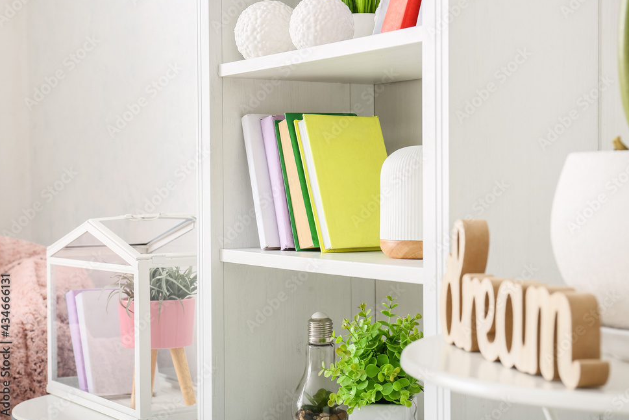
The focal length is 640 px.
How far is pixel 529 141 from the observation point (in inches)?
34.1

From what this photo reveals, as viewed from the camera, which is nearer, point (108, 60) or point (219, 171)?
point (219, 171)

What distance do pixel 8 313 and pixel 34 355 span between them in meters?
0.17

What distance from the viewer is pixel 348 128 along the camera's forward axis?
1.24 meters

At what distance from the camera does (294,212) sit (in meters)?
1.22

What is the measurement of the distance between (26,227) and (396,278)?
7.37ft

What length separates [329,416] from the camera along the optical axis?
1211mm

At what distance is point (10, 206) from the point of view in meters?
2.67

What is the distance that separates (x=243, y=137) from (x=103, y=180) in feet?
4.34

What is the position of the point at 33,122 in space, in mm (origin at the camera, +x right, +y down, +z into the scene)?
(-1186, -370, 2708)

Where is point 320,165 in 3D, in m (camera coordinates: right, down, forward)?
(0.01, -0.08, 1.17)

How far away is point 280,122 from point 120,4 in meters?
1.42

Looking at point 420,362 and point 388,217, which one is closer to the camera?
point 420,362

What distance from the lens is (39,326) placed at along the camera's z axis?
204 cm

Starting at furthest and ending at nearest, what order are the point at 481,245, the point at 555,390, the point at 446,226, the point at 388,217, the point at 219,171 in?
the point at 219,171
the point at 388,217
the point at 446,226
the point at 481,245
the point at 555,390

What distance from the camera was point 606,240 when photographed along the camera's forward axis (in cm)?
59

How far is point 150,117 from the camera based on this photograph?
2258 mm

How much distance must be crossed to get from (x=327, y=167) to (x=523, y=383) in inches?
27.9

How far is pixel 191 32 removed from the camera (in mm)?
2094

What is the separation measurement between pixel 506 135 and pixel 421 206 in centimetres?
20

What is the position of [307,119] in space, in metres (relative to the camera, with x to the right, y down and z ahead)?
(-0.01, -0.17, 1.18)

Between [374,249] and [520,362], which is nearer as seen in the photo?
[520,362]

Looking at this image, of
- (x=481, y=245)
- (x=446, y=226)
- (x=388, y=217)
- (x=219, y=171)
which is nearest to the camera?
(x=481, y=245)
